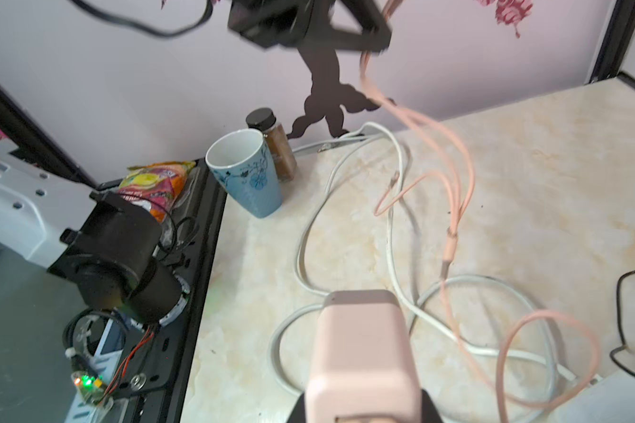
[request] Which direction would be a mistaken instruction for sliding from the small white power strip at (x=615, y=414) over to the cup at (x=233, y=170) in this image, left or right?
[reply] Right
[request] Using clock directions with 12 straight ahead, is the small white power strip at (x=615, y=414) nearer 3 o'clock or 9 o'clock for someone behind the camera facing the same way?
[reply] 3 o'clock
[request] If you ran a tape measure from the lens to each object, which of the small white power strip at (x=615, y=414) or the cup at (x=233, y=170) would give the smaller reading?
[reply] The small white power strip
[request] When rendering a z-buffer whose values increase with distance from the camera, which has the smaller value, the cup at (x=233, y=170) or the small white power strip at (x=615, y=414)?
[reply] The small white power strip
